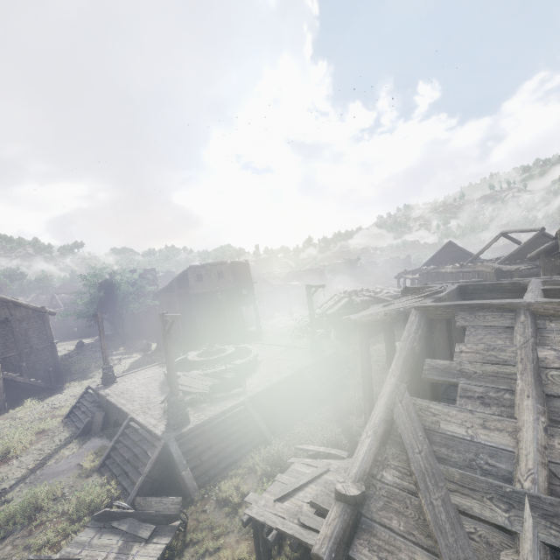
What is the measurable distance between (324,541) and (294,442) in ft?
26.0

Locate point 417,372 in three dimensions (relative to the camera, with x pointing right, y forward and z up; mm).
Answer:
(3732, 7582, -2500)

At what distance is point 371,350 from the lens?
23.0 metres

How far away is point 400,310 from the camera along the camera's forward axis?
884 cm

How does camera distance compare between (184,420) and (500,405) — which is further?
(184,420)

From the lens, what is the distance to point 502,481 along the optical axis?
441cm

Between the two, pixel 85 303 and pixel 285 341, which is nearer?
pixel 285 341

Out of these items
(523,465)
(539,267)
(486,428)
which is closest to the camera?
(523,465)

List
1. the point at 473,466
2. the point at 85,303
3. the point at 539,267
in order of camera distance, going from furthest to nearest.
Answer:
the point at 85,303, the point at 539,267, the point at 473,466

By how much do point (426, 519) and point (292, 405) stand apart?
11566 mm

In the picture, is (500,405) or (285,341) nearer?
(500,405)

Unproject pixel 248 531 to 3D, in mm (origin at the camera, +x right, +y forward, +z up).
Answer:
(-902, 8133, -7307)

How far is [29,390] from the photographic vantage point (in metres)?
23.8

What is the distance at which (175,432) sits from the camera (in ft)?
36.3

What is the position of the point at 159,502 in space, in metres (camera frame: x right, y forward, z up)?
(-3.51, 8.18, -6.51)

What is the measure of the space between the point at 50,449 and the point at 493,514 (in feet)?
61.4

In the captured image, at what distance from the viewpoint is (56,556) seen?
22.5 feet

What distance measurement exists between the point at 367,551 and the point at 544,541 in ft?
7.77

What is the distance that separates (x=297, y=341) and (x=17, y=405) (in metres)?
23.0

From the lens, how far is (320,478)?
777 centimetres

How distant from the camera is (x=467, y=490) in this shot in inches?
175

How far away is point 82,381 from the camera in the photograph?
24.8m

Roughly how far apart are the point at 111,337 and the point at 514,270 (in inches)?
2007
